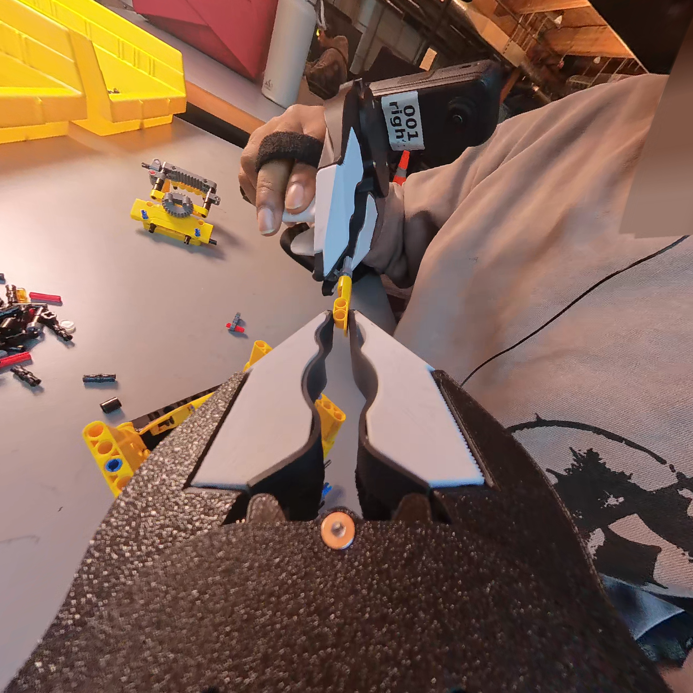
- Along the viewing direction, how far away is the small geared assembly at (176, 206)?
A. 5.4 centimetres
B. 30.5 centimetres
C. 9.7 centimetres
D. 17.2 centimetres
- B
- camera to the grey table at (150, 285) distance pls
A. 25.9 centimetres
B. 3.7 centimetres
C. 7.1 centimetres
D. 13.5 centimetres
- A
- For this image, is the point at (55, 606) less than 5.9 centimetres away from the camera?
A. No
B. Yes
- A
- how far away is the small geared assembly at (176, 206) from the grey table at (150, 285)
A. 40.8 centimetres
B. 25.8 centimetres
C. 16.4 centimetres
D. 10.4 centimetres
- D
